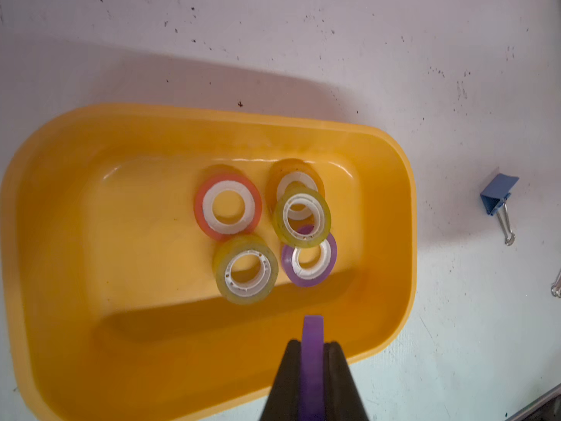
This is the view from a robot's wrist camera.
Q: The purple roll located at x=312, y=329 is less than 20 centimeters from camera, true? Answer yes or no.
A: yes
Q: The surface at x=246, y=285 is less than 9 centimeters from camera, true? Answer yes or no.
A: no
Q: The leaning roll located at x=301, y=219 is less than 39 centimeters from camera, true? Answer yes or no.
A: yes
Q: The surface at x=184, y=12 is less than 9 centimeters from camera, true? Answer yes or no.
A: no
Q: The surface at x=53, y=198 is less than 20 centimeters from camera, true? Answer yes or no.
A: yes
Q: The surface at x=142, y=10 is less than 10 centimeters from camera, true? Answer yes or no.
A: no
